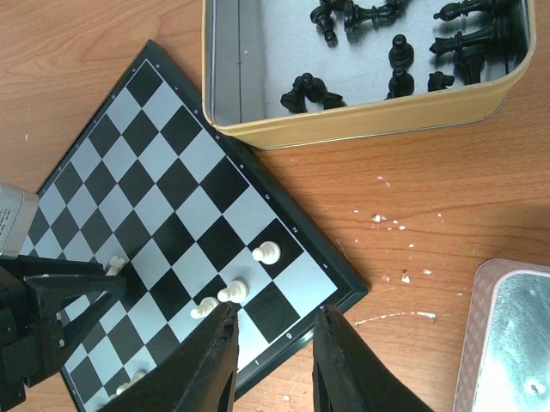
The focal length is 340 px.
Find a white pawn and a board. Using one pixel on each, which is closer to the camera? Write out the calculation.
White pawn: at (268, 253), depth: about 23.0 cm
Board: at (151, 189), depth: about 28.5 cm
Depths: 23.0 < 28.5
Closer: white pawn
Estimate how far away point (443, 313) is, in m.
0.21
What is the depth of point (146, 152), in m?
0.29
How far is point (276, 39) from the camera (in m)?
0.27
